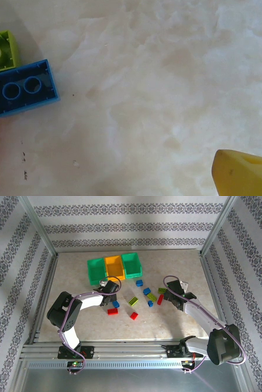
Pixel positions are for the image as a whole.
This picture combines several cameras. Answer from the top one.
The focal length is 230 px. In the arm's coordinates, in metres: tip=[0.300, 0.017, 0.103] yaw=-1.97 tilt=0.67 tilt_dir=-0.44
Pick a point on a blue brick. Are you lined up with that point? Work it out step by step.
Blue brick: pixel (22, 87)
Going straight down, the gripper lands at: (96, 143)
Error right in the image ≈ -0.056 m
Error up in the image ≈ 0.043 m
Image right, in the arm's axes = (cos(yaw), sin(yaw)) = (cos(-1.97), sin(-1.97)) = (-0.389, -0.921)
Image up, in the arm's axes = (-sin(yaw), cos(yaw)) = (0.921, -0.389)
Move = error right * image right + error up * image up = -0.056 * (-0.389, -0.921) + 0.043 * (0.921, -0.389) = (0.061, 0.035) m
New position = tip + move = (0.300, 0.017) + (0.061, 0.035) = (0.361, 0.052) m
Distance to move = sqrt(0.061^2 + 0.035^2) = 0.070 m
Lined up (within 0.02 m)? 0.070 >= 0.02, so no
